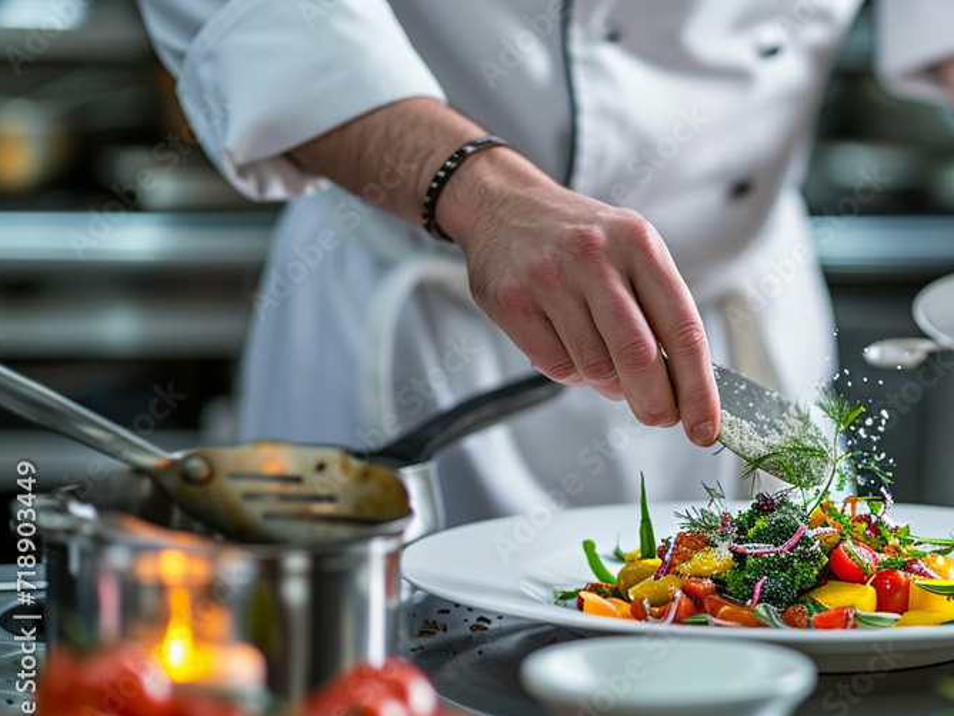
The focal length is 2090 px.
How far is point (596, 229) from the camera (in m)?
0.93
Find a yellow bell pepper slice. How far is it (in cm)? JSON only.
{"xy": [943, 616], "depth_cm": 90.9}
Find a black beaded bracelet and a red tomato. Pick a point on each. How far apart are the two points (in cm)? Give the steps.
Black beaded bracelet: pixel (446, 177), depth ≈ 101.5 cm
Red tomato: pixel (110, 688), depth ≈ 67.5 cm
Gap in the image plane ≈ 21.1 cm
Depth gap = 101.5 − 67.5 = 34.0 cm
Total distance = √(gap in the image plane² + depth gap²) = √(21.1² + 34.0²) = 40.0 cm
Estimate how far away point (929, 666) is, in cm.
90.3
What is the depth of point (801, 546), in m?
0.94
